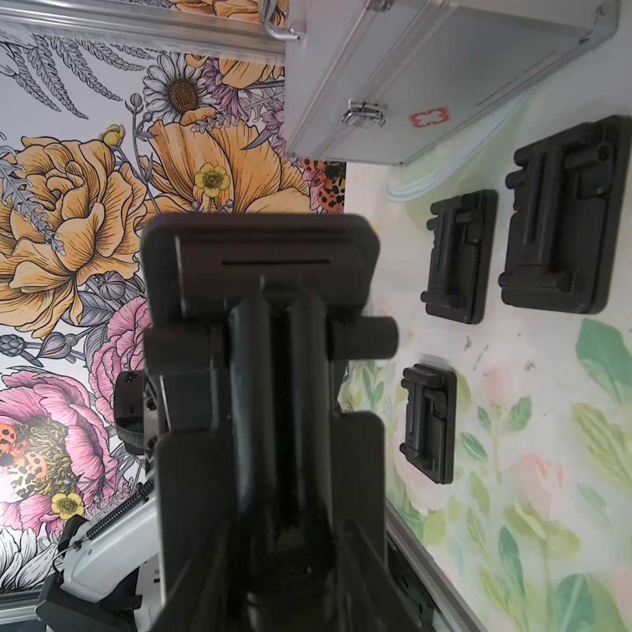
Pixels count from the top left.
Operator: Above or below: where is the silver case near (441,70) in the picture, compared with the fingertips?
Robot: In the picture, the silver case near (441,70) is above the fingertips.
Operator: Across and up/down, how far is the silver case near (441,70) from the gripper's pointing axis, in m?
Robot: It's 0.117 m right and 0.132 m up.
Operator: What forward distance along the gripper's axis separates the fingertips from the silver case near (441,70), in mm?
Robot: 256 mm more.
